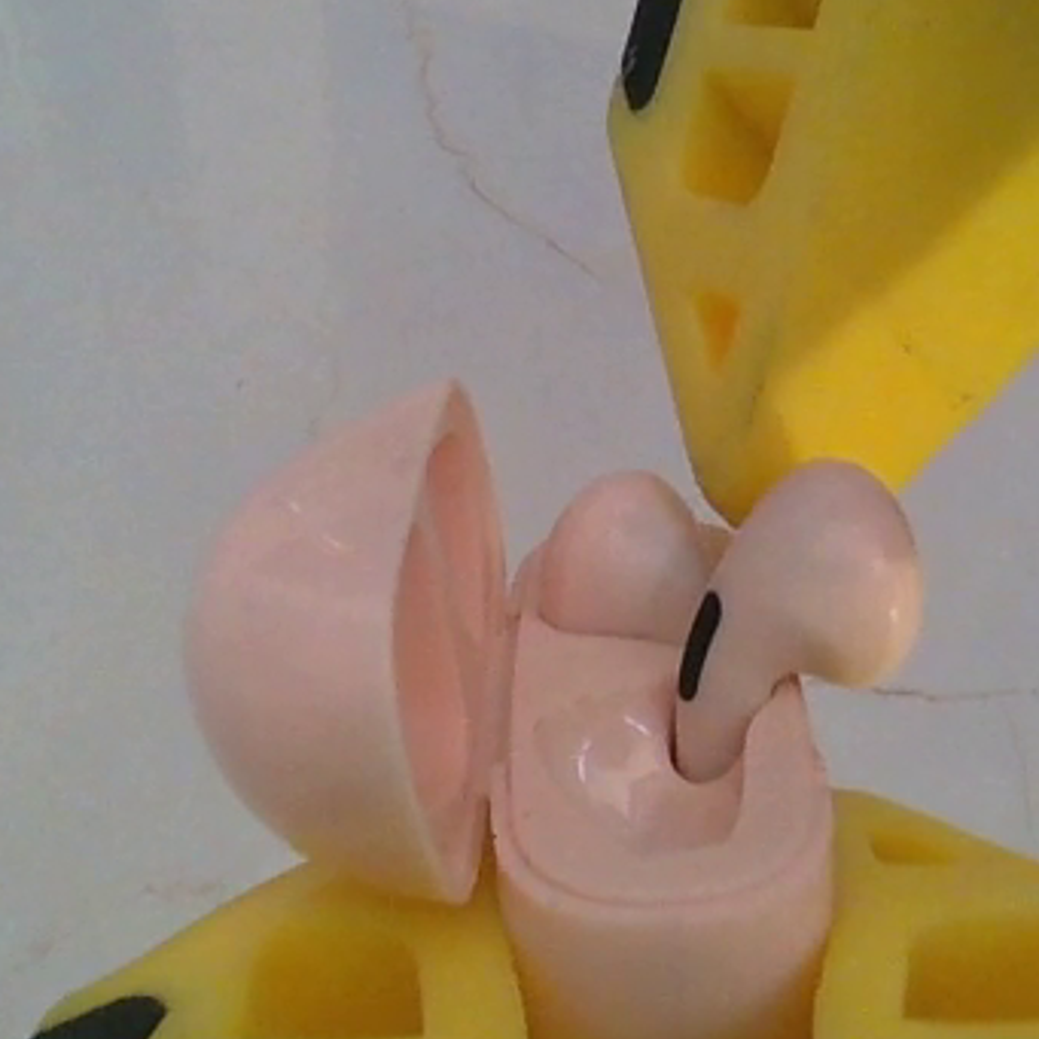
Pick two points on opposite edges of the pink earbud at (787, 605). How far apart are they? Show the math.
True span: about 1.8 cm
Opposite edges: (680, 670), (910, 532)
Span in pixels = sqrt((910 - 680)^2 + (670 - 532)^2) = 268 px
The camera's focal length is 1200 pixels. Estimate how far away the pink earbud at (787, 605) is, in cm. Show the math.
Distance = focal length * true span / span in pixels = 1200 * 1.8 / 268 = 8.1 cm
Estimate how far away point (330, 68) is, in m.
0.411
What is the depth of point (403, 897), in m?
0.070
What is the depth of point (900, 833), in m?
0.078
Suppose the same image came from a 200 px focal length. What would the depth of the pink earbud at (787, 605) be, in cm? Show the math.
Distance = focal length * true span / span in pixels = 200 * 1.8 / 268 = 1.3 cm
